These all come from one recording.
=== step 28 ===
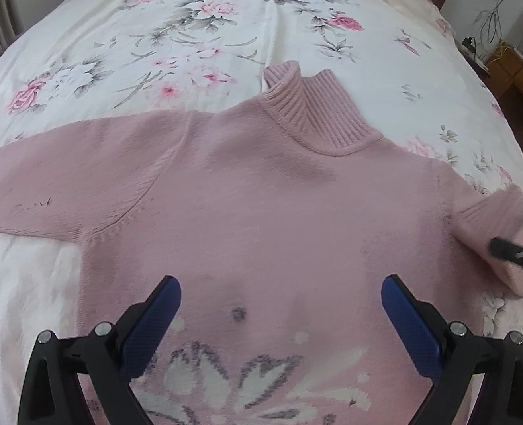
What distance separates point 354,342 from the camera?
18.2 centimetres
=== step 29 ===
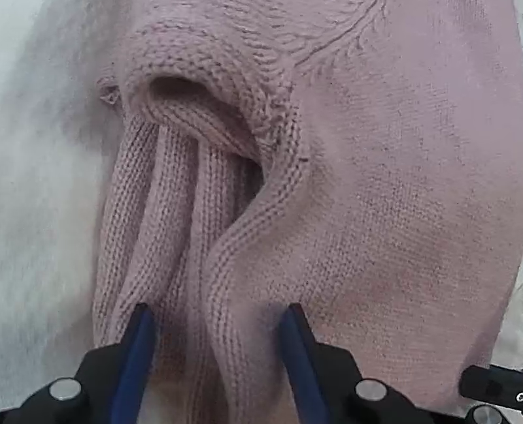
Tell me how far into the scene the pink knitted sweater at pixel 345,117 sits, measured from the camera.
12.6 centimetres
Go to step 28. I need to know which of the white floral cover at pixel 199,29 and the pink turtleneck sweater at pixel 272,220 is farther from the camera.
the white floral cover
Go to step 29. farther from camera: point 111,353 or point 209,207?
point 209,207
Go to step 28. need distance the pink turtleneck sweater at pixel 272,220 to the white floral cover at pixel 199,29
39.6 centimetres
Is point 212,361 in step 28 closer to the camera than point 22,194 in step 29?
no
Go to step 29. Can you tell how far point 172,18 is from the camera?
10.0 centimetres
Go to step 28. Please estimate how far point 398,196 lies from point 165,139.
27.3 centimetres
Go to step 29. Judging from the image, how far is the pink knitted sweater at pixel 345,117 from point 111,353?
9.8 centimetres
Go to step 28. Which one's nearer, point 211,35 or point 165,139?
point 165,139
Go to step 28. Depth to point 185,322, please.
17.9 centimetres
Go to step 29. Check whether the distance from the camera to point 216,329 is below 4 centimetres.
no
